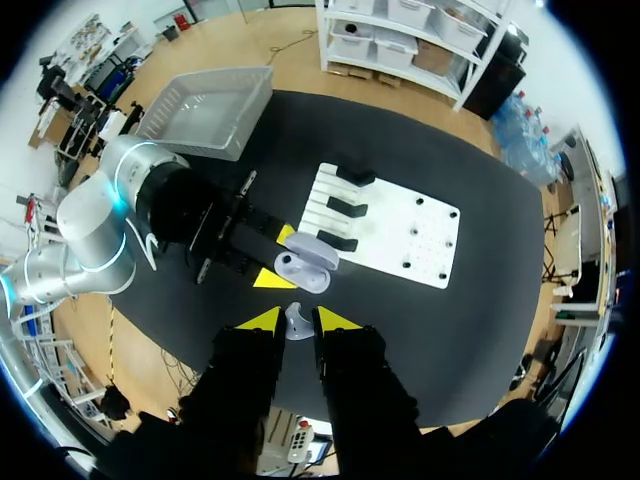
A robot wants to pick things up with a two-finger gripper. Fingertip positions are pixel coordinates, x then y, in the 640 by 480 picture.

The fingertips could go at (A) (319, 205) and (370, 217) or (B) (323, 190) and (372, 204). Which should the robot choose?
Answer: A

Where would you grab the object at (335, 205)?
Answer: [[342, 221], [348, 199]]

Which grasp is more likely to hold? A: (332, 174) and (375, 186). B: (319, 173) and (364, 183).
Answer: A

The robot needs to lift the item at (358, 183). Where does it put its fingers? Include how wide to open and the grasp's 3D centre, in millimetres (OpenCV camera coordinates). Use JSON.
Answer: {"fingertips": [[351, 190], [356, 170]], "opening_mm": 42, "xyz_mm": [83, -94, 361]}

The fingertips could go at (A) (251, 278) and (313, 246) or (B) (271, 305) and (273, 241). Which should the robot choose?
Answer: B

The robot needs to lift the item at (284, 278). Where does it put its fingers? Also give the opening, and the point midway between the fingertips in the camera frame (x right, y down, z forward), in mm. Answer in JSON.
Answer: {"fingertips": [[279, 298], [283, 228]], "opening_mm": 68, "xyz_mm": [-25, 28, 200]}

